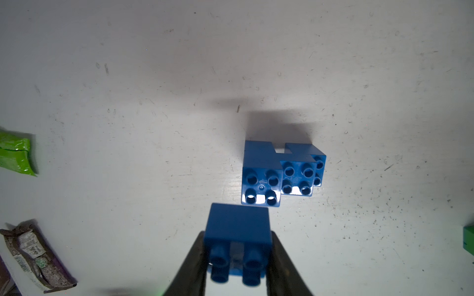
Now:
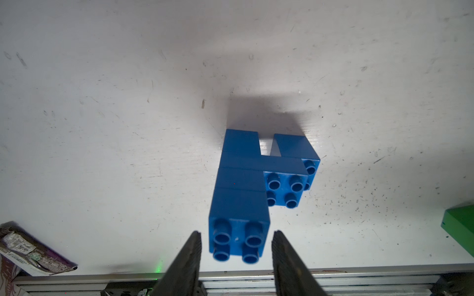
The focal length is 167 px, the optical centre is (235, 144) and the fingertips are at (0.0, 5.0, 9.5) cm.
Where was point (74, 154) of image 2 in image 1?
[119, 149]
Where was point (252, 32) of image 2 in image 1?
[281, 57]
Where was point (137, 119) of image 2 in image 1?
[182, 119]
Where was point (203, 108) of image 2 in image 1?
[237, 112]
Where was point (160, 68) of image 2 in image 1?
[209, 79]
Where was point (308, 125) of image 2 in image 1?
[324, 131]
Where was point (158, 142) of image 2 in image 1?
[194, 141]
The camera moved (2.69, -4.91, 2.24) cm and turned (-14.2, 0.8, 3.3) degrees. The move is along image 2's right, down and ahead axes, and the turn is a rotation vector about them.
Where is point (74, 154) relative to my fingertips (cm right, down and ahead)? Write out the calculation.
Same point in image 1: (119, 149)
Lens distortion: small
Without the rotation = (119, 149) rotated by (14.2, -0.8, -3.3) degrees = (113, 114)
Disparity in y = 114 - 154 = -40 px
Pixels from centre = 114 - 144 = -30 px
Depth = (focal length * move down - pixels from centre * move ahead) / disparity = (167 * (-4.91) - (-30) * 2.24) / (-40) = (-819.97 - (-67.2)) / (-40) = -752.77 / (-40) = 18.8 cm
Right of the camera ~ -18.3 cm
Down from the camera ~ 1.0 cm
From the fingertips = (right, down, depth) - fingertips = (-18.3, 1.0, 18.8) - (0.0, 5.0, 9.5) = (-18.3, -4.0, 9.3) cm
If I closed now, would that point be between the fingertips? no
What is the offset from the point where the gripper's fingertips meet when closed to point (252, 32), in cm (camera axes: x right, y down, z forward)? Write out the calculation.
Same point in image 1: (281, 57)
Lens distortion: small
Without the rotation = (281, 57) rotated by (14.2, -0.8, -3.3) degrees = (280, -8)
Disparity in y = -8 - 32 = -40 px
Pixels from centre = -8 - 144 = -152 px
Depth = (focal length * move down - pixels from centre * move ahead) / disparity = (167 * (-4.91) - (-152) * 2.24) / (-40) = (-819.97 - (-340.48)) / (-40) = -479.49 / (-40) = 12.0 cm
Right of the camera ~ 1.2 cm
Down from the camera ~ -7.6 cm
From the fingertips = (right, down, depth) - fingertips = (1.2, -7.6, 12.0) - (0.0, 5.0, 9.5) = (1.2, -12.6, 2.5) cm
If I closed now, would that point be between the fingertips? no
